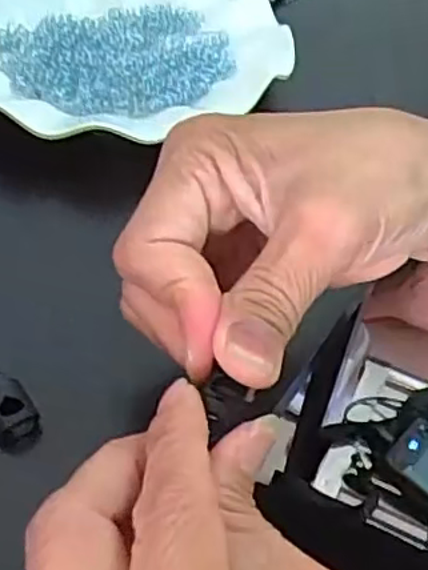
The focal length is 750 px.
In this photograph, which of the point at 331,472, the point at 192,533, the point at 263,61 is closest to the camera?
the point at 192,533

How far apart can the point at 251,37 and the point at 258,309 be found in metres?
0.251

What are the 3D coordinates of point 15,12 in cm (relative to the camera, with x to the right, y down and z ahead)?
(-11.0, -15.2, 41.8)

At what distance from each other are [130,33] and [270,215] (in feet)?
0.788

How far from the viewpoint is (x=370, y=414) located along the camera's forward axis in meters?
0.777

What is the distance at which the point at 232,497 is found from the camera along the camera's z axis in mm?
187

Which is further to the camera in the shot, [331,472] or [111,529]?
[331,472]

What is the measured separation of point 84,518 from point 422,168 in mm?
138

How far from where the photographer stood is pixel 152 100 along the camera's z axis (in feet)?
1.219

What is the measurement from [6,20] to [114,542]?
32.8 cm

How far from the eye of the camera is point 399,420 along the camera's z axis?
0.743m

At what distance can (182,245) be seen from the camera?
0.215 meters

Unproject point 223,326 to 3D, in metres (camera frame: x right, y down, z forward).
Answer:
(0.003, 0.011, 0.203)

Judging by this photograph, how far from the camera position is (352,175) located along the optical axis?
0.211 meters

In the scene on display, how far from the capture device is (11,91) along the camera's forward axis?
0.377 meters

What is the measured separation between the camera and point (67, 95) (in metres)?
0.370

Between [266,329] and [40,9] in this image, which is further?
[40,9]

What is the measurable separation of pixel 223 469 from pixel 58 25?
1.006 ft

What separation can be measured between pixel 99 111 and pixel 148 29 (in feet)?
0.273

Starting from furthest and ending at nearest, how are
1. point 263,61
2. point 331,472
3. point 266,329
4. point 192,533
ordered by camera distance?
point 331,472 → point 263,61 → point 266,329 → point 192,533

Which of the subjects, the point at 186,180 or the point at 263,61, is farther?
the point at 263,61

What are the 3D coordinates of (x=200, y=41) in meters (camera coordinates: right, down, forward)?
(-0.007, -0.133, 0.409)

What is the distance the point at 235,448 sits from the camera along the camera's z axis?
0.638 feet
